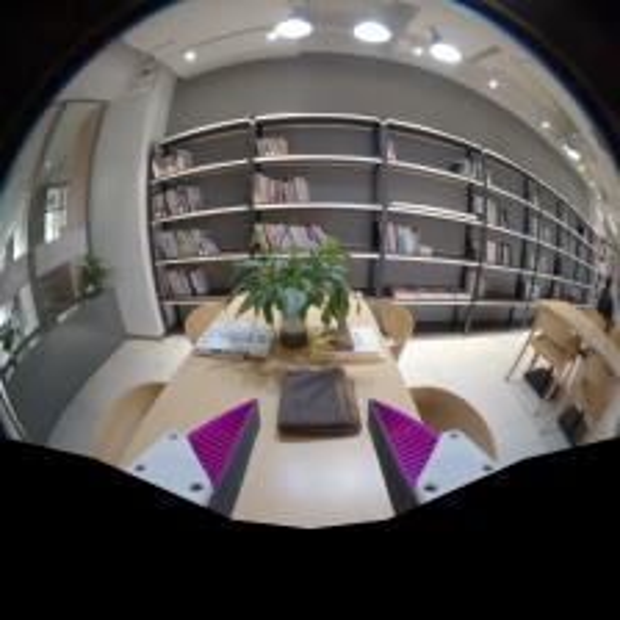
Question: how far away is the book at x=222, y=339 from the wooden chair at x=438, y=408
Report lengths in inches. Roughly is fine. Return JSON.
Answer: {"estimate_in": 28}

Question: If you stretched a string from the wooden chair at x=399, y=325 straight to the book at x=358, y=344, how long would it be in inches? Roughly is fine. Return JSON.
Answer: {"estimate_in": 19}

